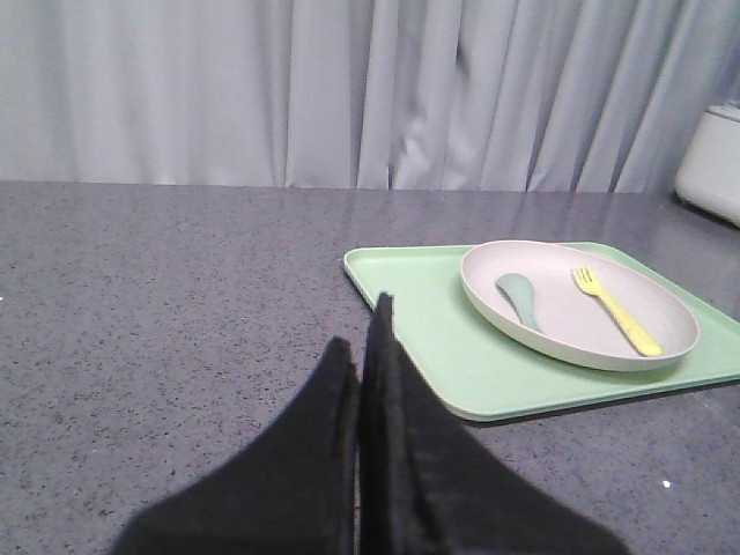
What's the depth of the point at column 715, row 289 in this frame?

approx. 69.8 cm

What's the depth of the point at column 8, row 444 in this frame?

approx. 33.1 cm

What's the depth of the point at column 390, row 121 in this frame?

approx. 82.2 cm

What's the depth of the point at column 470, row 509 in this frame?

approx. 6.3 cm

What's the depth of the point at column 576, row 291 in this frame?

approx. 61.8 cm

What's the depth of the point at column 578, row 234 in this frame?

approx. 80.7 cm

